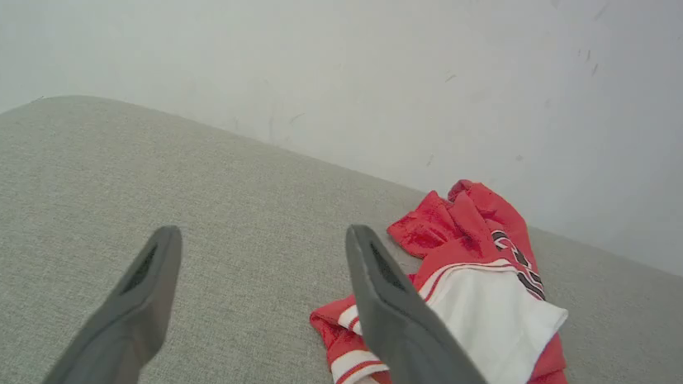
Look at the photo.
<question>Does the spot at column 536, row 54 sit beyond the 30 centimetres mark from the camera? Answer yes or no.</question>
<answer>yes</answer>
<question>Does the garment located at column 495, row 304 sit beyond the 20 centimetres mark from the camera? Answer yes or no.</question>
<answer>yes</answer>
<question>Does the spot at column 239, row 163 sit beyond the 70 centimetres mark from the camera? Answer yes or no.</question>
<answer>no</answer>
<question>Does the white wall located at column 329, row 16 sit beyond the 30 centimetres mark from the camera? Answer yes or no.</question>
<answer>yes</answer>
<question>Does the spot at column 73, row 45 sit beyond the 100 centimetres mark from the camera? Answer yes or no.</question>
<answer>no</answer>
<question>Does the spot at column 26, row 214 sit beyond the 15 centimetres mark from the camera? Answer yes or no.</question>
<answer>yes</answer>
